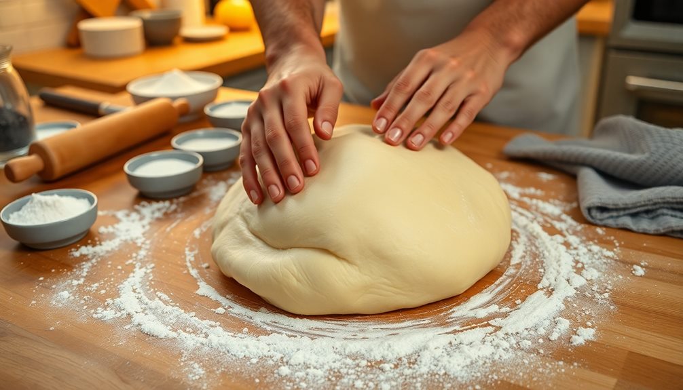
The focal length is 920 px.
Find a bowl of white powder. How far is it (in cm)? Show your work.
Pixel: (164, 172)
Endpoints: (127, 176), (201, 169)
Span in pixels = √((201 - 127)² + (176 - 169)²) = 74 px
Physical span ≈ 9.8 cm
Depth = focal length × physical span / span in pixels = 920 × 9.8 / 74 = 121.8 cm
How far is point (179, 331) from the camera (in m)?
0.973
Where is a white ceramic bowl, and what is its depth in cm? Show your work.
Pixel: (193, 98)
Endpoints: (125, 89), (217, 92)
Span in pixels = √((217 - 125)² + (92 - 89)²) = 92 px
Physical span ≈ 14.7 cm
Depth = focal length × physical span / span in pixels = 920 × 14.7 / 92 = 147.0 cm
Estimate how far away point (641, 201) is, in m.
1.115
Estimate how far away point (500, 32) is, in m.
1.188
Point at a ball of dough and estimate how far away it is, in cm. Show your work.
Pixel: (366, 230)
Endpoints: (213, 252), (508, 209)
Span in pixels = √((508 - 213)² + (252 - 209)²) = 298 px
Physical span ≈ 32.9 cm
Depth = focal length × physical span / span in pixels = 920 × 32.9 / 298 = 101.6 cm
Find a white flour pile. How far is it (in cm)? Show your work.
Pixel: (48, 209)
Endpoints: (7, 218), (89, 202)
Span in pixels = √((89 - 7)² + (218 - 202)²) = 84 px
Physical span ≈ 10.0 cm
Depth = focal length × physical span / span in pixels = 920 × 10.0 / 84 = 109.5 cm
